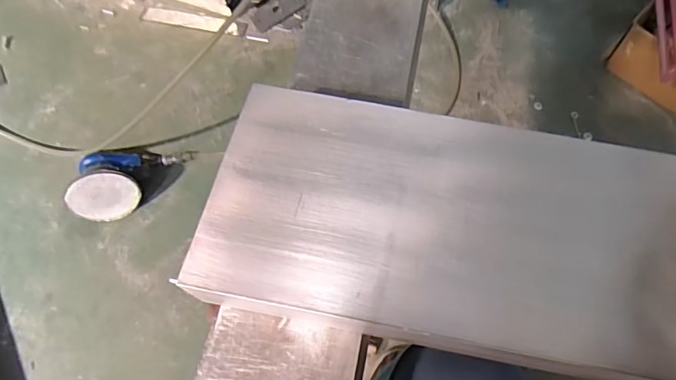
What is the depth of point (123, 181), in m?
0.880
